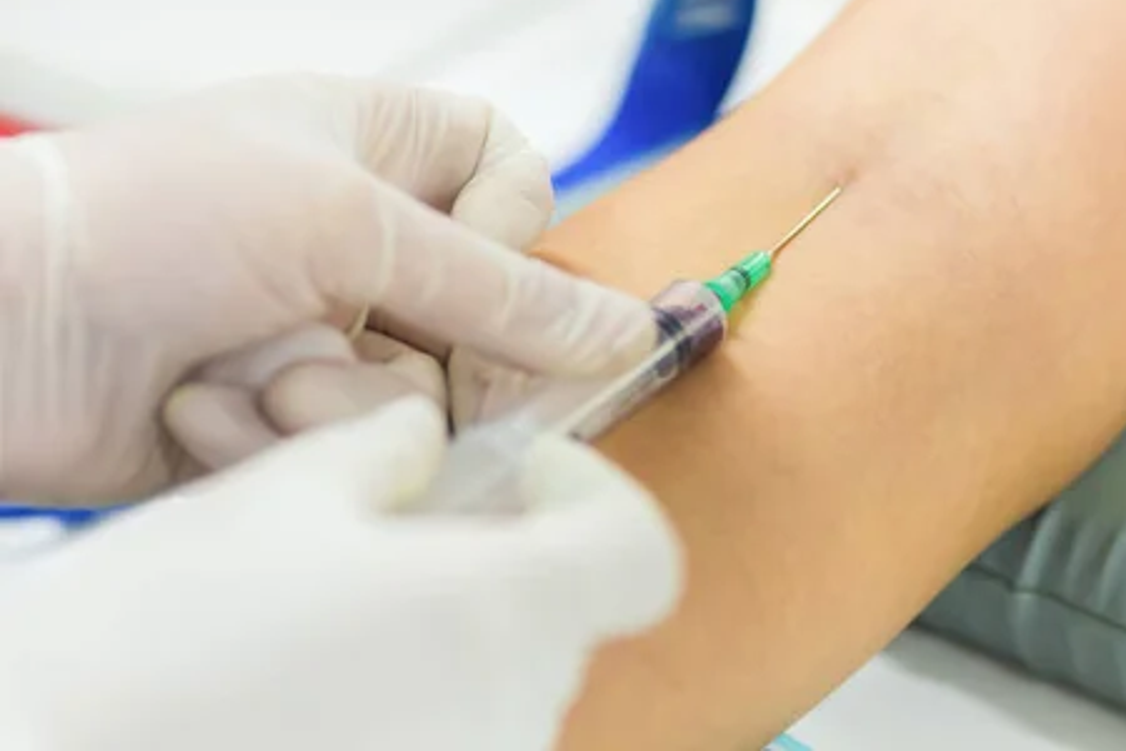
**Question:** how far is it point (651, 424) to the syringe seen at (606, 399)
**Answer:** around 2.5 cm

**Question:** Which is closest to the camera between point (992, 309) and point (256, 316)?
**Answer:** point (256, 316)

**Question:** Camera distance of the syringe?
**Answer:** around 46.2 cm

